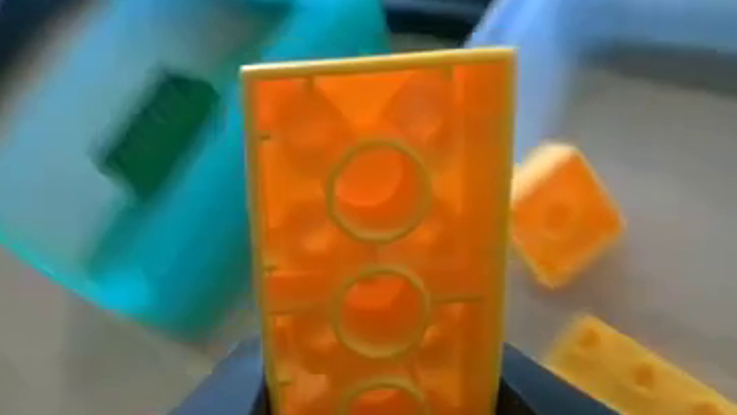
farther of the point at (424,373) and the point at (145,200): The point at (145,200)
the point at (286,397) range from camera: 0.082m
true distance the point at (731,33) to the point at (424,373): 0.215m
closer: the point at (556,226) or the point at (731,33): The point at (556,226)
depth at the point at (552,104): 0.259m
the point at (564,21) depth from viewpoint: 0.245m
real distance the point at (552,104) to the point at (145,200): 0.196m
